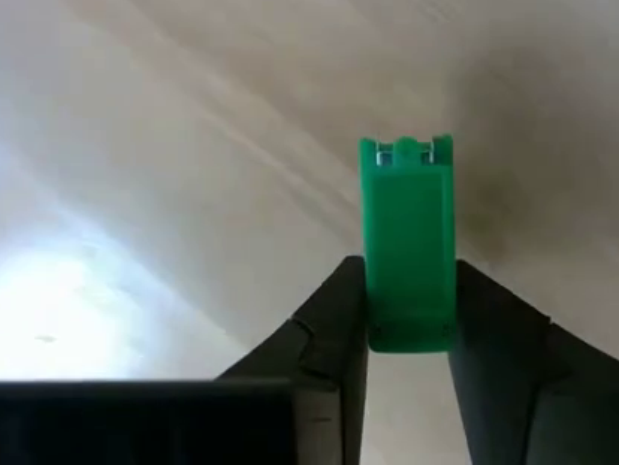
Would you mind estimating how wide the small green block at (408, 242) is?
Around 0.6 inches across.

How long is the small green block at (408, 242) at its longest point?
Roughly 1.5 inches.

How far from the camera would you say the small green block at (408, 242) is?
Roughly 3.3 inches from the viewpoint.

